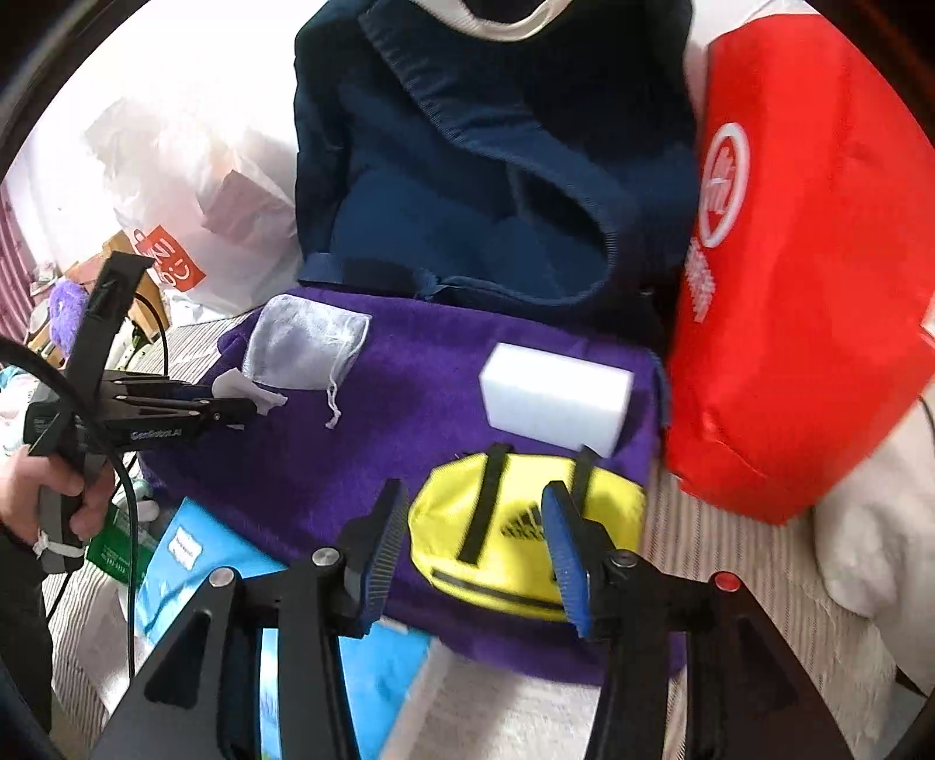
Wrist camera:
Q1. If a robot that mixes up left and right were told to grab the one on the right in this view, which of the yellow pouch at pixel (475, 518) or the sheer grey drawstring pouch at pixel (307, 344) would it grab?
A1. the sheer grey drawstring pouch

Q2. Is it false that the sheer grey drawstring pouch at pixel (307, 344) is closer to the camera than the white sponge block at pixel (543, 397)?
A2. yes

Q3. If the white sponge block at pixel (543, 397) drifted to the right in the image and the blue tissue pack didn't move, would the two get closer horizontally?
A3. no

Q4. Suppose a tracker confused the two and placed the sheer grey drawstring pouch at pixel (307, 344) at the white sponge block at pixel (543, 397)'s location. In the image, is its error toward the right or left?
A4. right

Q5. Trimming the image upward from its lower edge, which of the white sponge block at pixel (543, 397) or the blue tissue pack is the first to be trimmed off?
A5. the blue tissue pack

